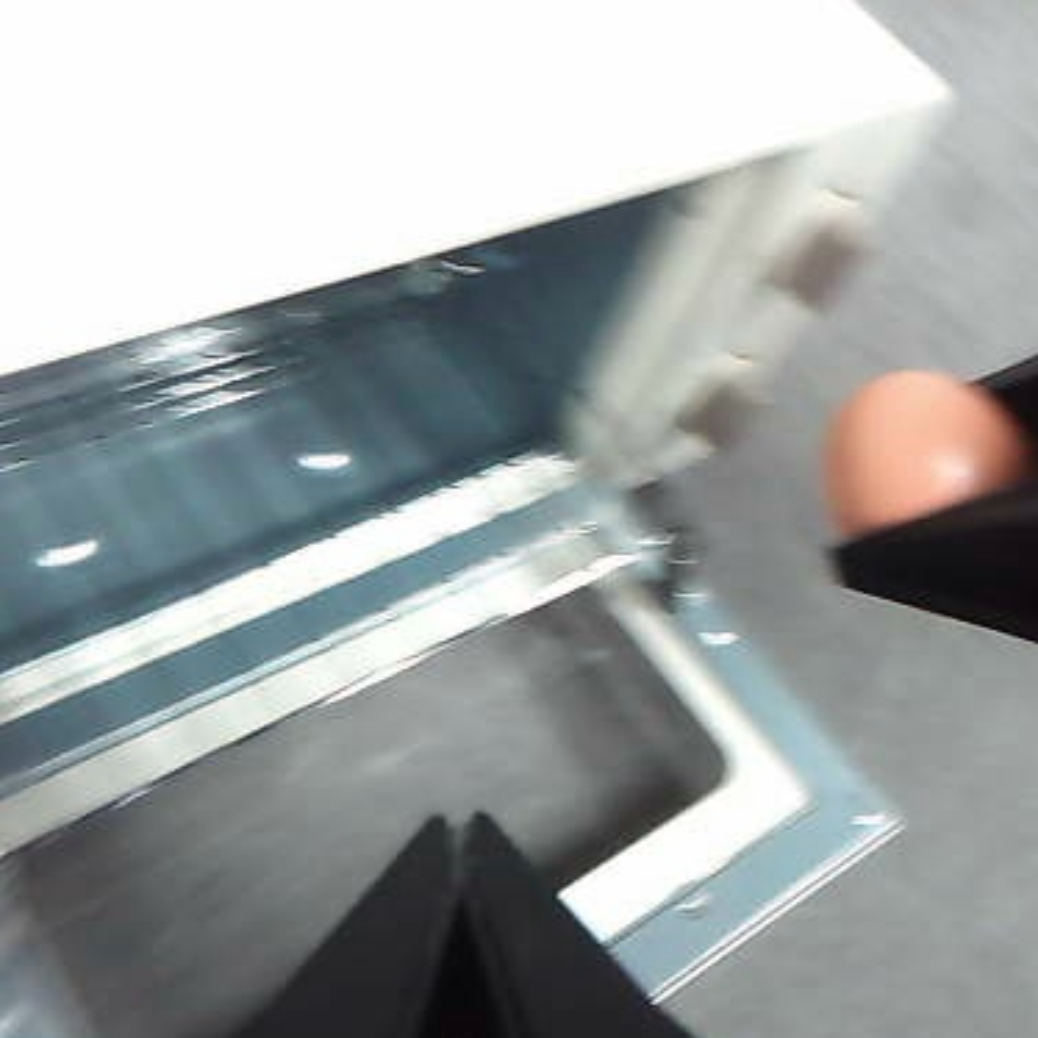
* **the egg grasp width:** 4.1 centimetres
